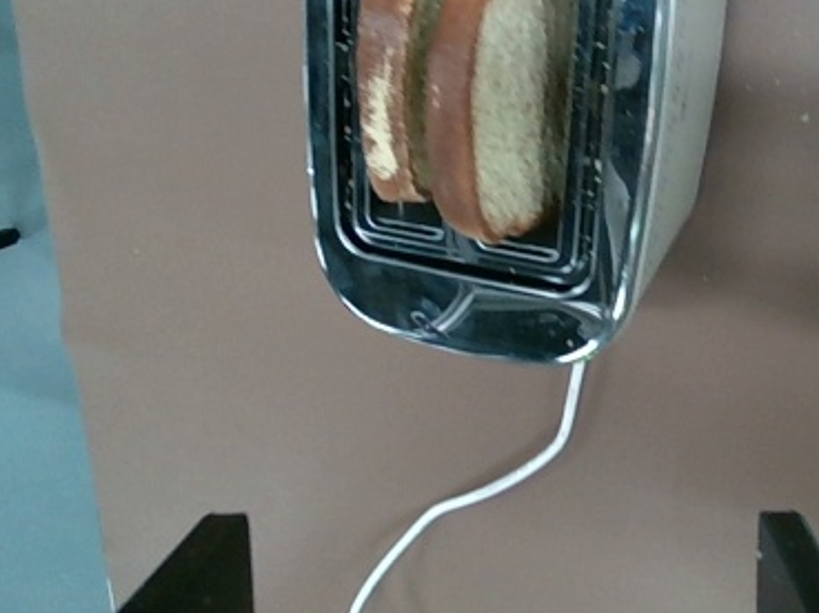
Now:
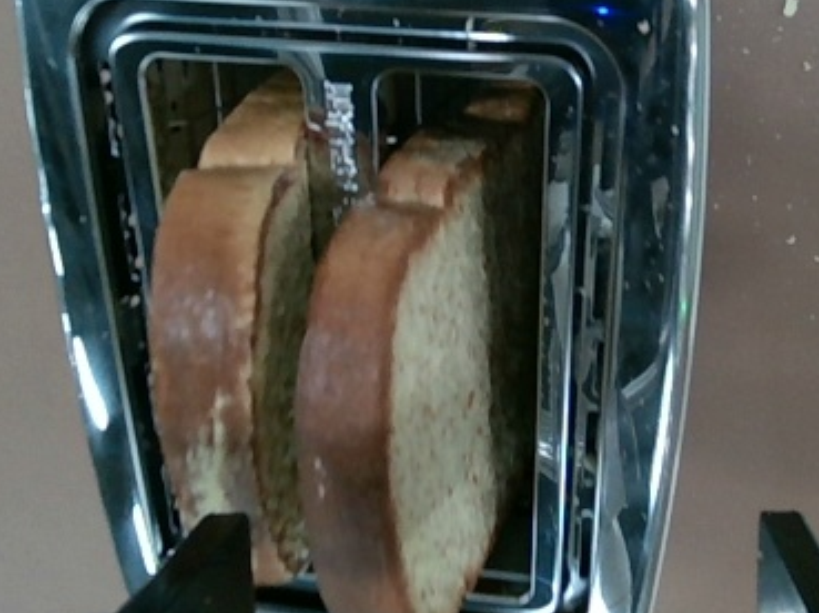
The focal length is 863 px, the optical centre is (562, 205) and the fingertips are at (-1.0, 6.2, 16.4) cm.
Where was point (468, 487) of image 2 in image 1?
[522, 162]
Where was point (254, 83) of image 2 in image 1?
out of view
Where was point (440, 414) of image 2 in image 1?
[506, 94]
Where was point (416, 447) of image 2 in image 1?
[488, 98]
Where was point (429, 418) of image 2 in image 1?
[499, 90]
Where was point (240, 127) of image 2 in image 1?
out of view
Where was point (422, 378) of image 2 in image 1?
[497, 63]
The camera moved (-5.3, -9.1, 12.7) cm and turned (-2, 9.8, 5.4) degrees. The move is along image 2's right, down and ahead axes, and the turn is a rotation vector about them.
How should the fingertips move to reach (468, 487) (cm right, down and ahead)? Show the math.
Match in image 1: (522, 162)
Lens distortion: small
Without the rotation = (522, 162) rotated by (2, -9.8, -5.4) degrees = (366, 141)
Parallax in y = 141 - 487 = -346 px
Pixels from centre = 141 - 205 = -64 px
Depth = (focal length · move down - pixels from centre · move ahead) / parallax = (863 · (-9.1) - (-64) · 12.7) / (-346) = (-7853.3 - (-812.8)) / (-346) = -7040.5 / (-346) = 20.3 cm
Right of the camera = (x - centre x) · depth / focal length = (468 - 562) · 20.3 / 863 = -2.2 cm
Down from the camera = (y - centre y) · depth / focal length = (487 - 205) · 20.3 / 863 = 6.6 cm
Offset = (right, down, depth) - fingertips = (-2.2, 6.6, 20.3) - (-1.0, 6.2, 16.4) = (-1.2, 0.4, 3.9) cm
Between the fingers? no
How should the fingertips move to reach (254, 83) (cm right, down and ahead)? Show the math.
Match in image 1: out of view, so can't triangulate
Depth by eye ≈ 19.7 cm
Right of the camera = (x - centre x) · depth / focal length = (254 - 562) · 19.7 / 863 = -7.0 cm
Down from the camera = (y - centre y) · depth / focal length = (83 - 205) · 19.7 / 863 = -2.8 cm
Offset = (right, down, depth) - fingertips = (-7.0, -2.8, 19.7) - (-1.0, 6.2, 16.4) = (-6.0, -9.0, 3.3) cm
Between the fingers? no
